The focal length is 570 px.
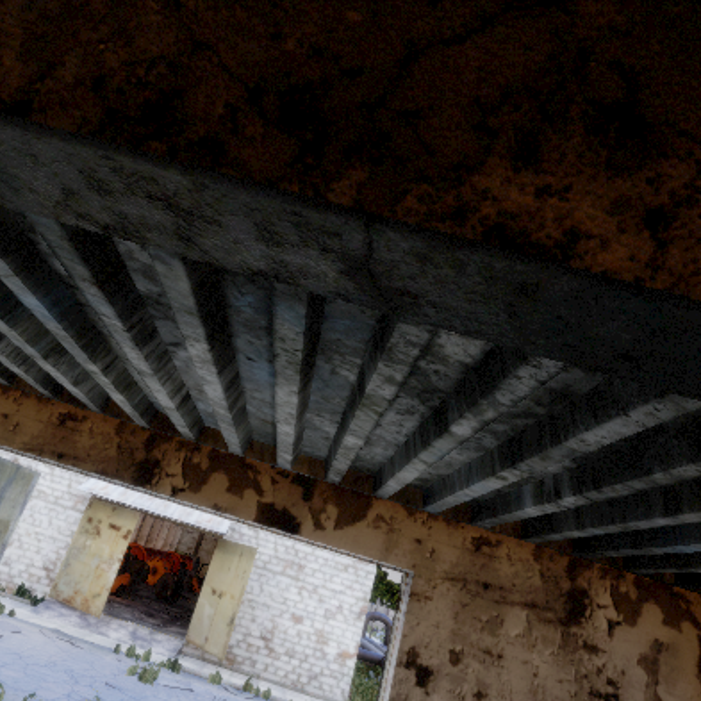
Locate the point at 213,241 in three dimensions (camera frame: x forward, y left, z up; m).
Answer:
(0.91, 0.22, 0.18)

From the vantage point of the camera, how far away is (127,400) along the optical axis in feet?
16.7

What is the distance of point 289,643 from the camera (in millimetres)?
22294

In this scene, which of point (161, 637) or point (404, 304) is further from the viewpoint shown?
point (161, 637)

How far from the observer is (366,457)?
532 centimetres

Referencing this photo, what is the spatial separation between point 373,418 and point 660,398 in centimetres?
165

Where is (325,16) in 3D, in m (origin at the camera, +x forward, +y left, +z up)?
(0.74, 0.03, 0.44)

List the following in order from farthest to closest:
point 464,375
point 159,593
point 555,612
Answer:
point 159,593, point 555,612, point 464,375

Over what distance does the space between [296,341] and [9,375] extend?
4557mm

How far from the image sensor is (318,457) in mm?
5894

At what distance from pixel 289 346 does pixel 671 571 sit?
4.64 metres

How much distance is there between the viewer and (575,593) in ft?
19.7

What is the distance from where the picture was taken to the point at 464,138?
29.1 inches

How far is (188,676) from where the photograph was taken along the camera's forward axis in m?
18.0

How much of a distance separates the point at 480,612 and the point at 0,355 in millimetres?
5107

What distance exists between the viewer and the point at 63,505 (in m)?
23.0

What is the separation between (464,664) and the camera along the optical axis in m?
5.64

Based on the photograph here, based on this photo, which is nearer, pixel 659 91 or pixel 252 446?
pixel 659 91

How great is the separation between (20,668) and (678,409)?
52.2 feet

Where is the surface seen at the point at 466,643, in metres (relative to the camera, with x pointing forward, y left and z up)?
(5.71, -1.10, -2.83)

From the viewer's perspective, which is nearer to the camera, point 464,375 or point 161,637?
point 464,375

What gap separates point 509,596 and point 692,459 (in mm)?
3627

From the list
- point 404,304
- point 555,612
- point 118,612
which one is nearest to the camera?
point 404,304
